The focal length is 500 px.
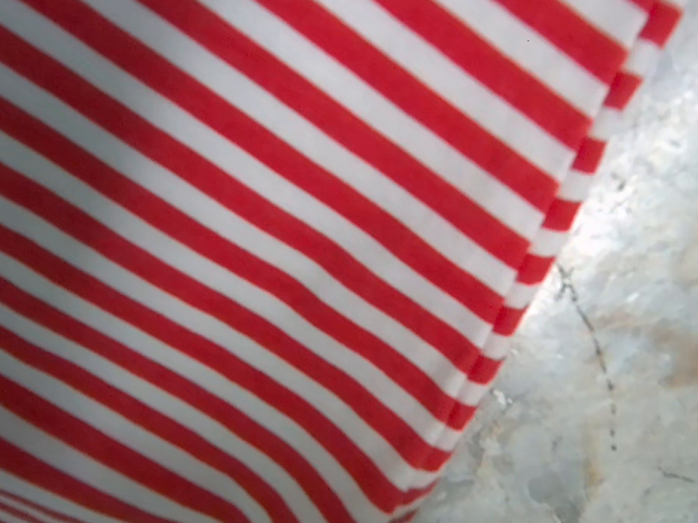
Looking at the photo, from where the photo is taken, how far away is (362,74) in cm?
8.1

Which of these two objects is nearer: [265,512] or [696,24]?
[696,24]

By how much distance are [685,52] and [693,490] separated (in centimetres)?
8.4

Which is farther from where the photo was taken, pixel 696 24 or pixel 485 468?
pixel 485 468

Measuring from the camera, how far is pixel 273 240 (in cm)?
9.1

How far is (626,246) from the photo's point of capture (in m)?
0.087

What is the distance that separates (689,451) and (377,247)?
78mm

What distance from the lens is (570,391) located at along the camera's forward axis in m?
0.096

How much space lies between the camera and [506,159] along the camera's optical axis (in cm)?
8.2

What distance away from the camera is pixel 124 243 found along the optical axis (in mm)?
94

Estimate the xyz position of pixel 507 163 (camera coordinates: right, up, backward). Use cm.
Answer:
(2.6, 1.5, -8.2)

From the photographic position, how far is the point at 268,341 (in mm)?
96

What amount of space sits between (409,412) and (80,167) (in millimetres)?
71

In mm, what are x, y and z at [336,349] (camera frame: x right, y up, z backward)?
(-2, -16, -95)

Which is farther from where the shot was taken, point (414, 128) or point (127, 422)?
point (127, 422)

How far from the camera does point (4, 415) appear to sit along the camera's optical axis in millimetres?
105

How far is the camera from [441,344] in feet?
0.298

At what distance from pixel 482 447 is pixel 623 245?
0.047m

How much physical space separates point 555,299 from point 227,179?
2.45 inches

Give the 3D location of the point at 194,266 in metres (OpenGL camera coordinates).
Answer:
(-0.027, -0.001, -0.094)

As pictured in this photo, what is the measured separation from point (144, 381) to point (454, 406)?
2.39 inches
